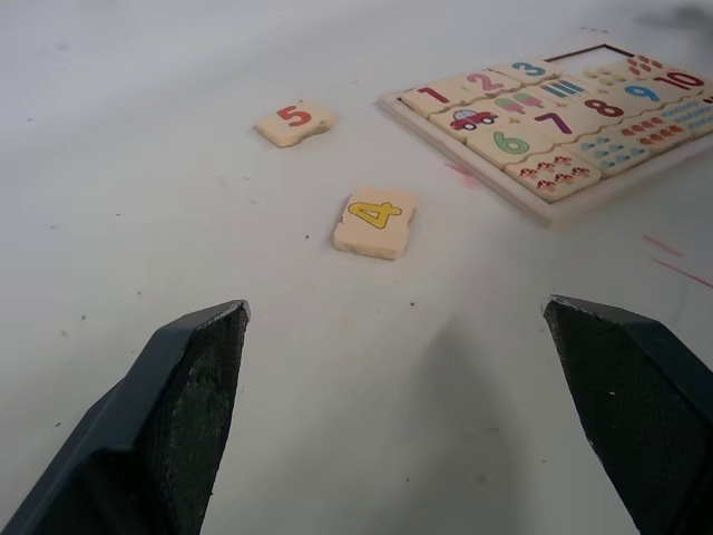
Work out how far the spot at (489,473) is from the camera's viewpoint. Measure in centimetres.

approx. 11.3 centimetres

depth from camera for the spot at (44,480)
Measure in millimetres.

approx. 53 millimetres

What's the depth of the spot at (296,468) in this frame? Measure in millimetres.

approx. 112 millimetres

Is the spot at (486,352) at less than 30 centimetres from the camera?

yes

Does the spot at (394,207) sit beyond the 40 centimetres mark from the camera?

no

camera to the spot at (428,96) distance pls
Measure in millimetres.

approx. 265 millimetres

